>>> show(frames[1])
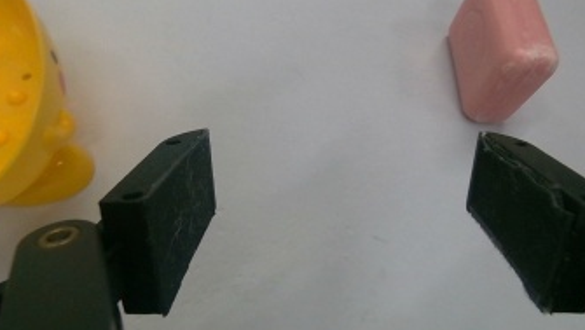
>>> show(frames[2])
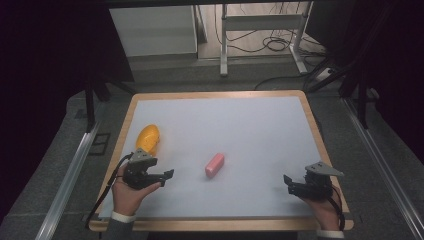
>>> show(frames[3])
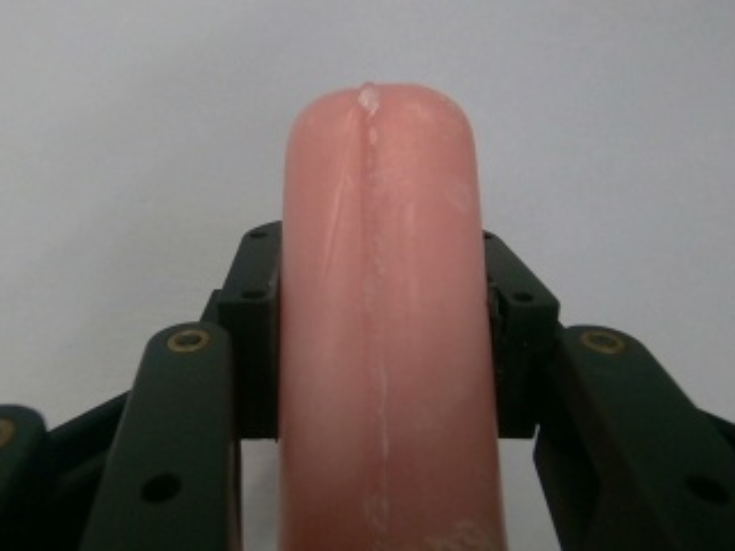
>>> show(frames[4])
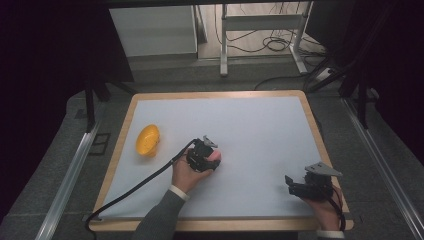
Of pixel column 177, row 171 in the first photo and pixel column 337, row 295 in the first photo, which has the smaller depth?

pixel column 177, row 171 in the first photo

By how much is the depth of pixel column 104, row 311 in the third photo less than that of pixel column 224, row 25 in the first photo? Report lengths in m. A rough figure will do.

0.11

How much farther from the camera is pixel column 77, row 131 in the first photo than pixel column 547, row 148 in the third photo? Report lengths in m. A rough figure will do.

0.04

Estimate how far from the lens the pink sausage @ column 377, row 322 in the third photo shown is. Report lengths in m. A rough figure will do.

0.06

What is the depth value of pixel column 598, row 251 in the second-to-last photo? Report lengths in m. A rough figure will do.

0.15

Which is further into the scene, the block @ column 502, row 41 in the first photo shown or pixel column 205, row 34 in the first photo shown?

pixel column 205, row 34 in the first photo shown

